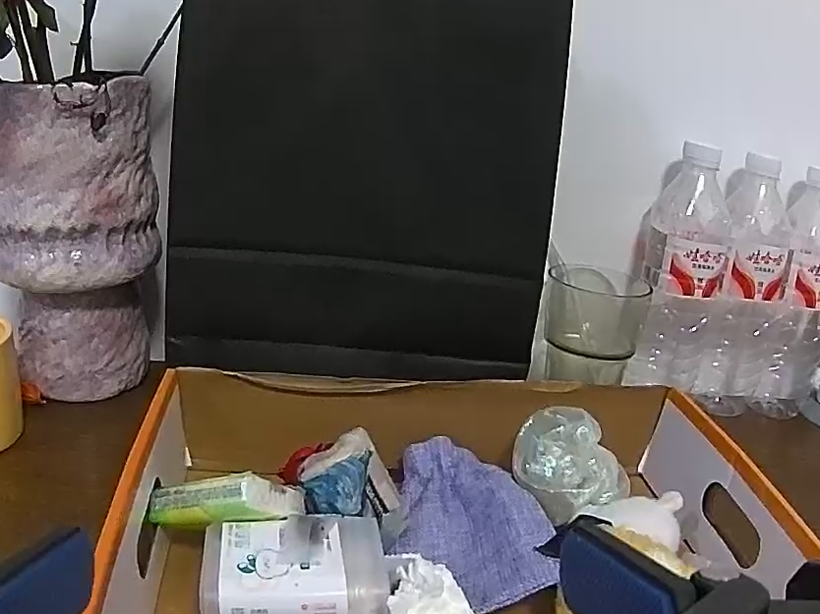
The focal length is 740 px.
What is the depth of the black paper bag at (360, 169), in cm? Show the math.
Real span: about 24.9 cm
Opposite edges: (171, 154), (554, 186)
Apparent span = sqrt((554 - 171)^2 + (186 - 154)^2) = 384 px
Distance from the camera = focal length * real span / apparent span = 740 * 24.9 / 384 = 48.0 cm
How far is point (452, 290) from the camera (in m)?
0.49
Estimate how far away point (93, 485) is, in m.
0.44
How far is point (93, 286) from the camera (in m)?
0.49
